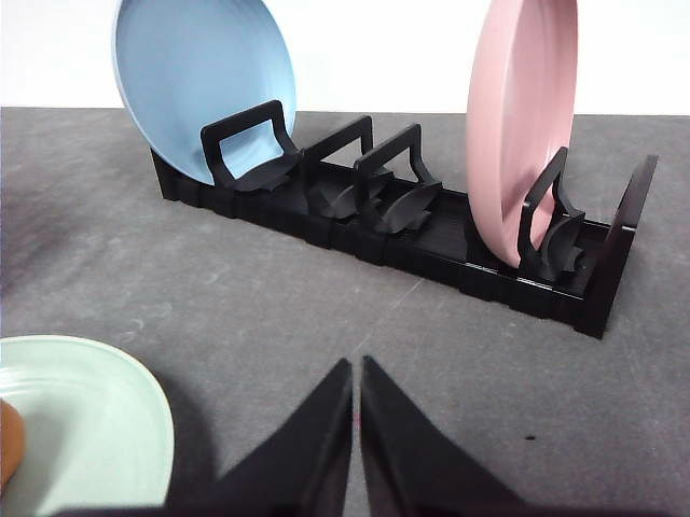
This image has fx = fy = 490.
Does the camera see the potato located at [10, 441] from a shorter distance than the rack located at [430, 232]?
yes

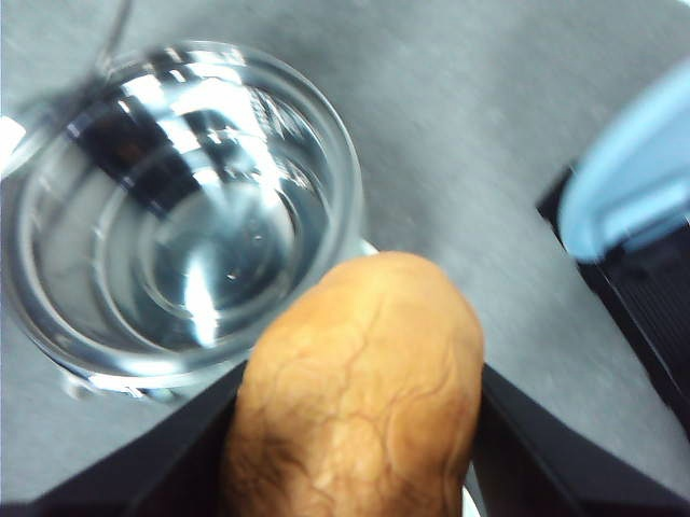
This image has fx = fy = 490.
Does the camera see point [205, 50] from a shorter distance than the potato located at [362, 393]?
no

